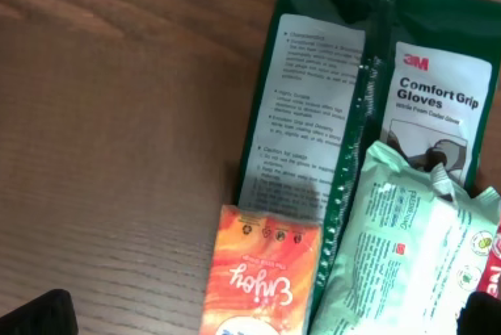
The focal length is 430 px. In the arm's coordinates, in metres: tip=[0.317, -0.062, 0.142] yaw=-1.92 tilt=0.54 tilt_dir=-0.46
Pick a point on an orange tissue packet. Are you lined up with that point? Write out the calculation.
Orange tissue packet: at (261, 296)
Where the gripper would land: (246, 254)
Gap right in the picture ≈ 0.007 m
Gap up in the picture ≈ -0.020 m
Picture right, in the arm's axes = (cos(yaw), sin(yaw)) = (cos(-1.92), sin(-1.92)) = (-0.342, -0.940)
Picture up, in the arm's axes = (-sin(yaw), cos(yaw)) = (0.940, -0.342)
Move = gap right × picture right + gap up × picture up = 0.007 × (-0.342, -0.940) + (-0.020) × (0.940, -0.342) = (-0.021, 0.000) m
New position = tip + move = (0.317, -0.062) + (-0.021, 0.000) = (0.296, -0.062) m
Distance to move = √((-0.021)² + 0.000²) = 0.021 m
Lined up (within 0.02 m)? 0.021 ≥ 0.02, so no
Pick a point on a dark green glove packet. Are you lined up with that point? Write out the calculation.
Dark green glove packet: at (417, 72)
Where the gripper would land: (246, 254)
Gap right in the picture ≈ 0.098 m
Gap up in the picture ≈ 0.099 m
Picture right, in the arm's axes = (cos(yaw), sin(yaw)) = (cos(-1.92), sin(-1.92)) = (-0.342, -0.940)
Picture up, in the arm's axes = (-sin(yaw), cos(yaw)) = (0.940, -0.342)
Move = gap right × picture right + gap up × picture up = 0.098 × (-0.342, -0.940) + 0.099 × (0.940, -0.342) = (0.060, -0.126) m
New position = tip + move = (0.317, -0.062) + (0.060, -0.126) = (0.377, -0.188) m
Distance to move = √(0.060² + (-0.126)²) = 0.140 m
Lined up (within 0.02 m)? 0.140 ≥ 0.02, so no
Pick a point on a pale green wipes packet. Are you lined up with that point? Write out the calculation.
Pale green wipes packet: at (399, 255)
Where the gripper would land: (246, 254)
Gap right in the picture ≈ 0.076 m
Gap up in the picture ≈ -0.001 m
Picture right, in the arm's axes = (cos(yaw), sin(yaw)) = (cos(-1.92), sin(-1.92)) = (-0.342, -0.940)
Picture up, in the arm's axes = (-sin(yaw), cos(yaw)) = (0.940, -0.342)
Move = gap right × picture right + gap up × picture up = 0.076 × (-0.342, -0.940) + (-0.001) × (0.940, -0.342) = (-0.027, -0.071) m
New position = tip + move = (0.317, -0.062) + (-0.027, -0.071) = (0.290, -0.133) m
Distance to move = √((-0.027)² + (-0.071)²) = 0.076 m
Lined up (within 0.02 m)? 0.076 ≥ 0.02, so no
